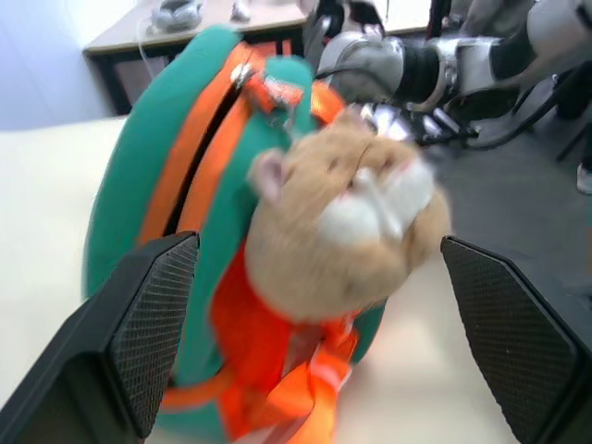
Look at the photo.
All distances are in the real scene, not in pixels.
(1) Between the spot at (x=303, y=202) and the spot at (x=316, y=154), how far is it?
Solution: 0.025 meters
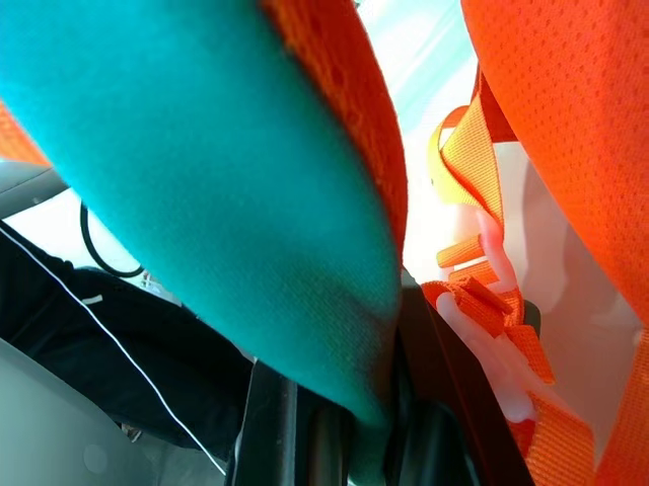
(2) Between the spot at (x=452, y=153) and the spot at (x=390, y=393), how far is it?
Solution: 0.104 meters
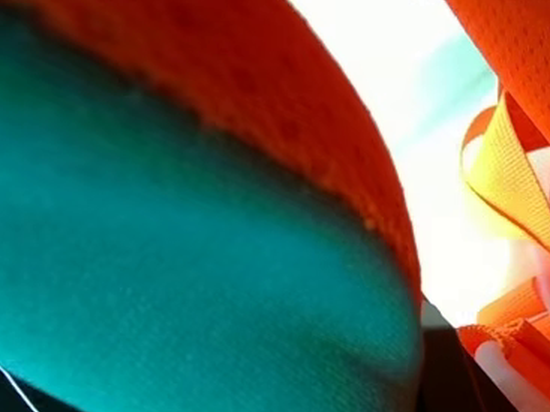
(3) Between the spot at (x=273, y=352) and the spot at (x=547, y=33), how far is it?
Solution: 0.076 meters
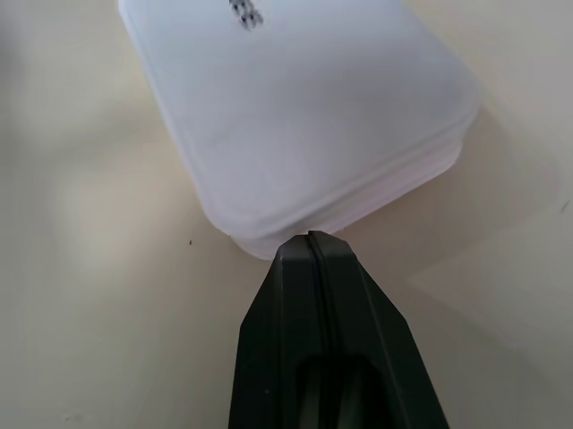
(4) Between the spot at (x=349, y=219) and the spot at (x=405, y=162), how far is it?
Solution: 0.021 meters
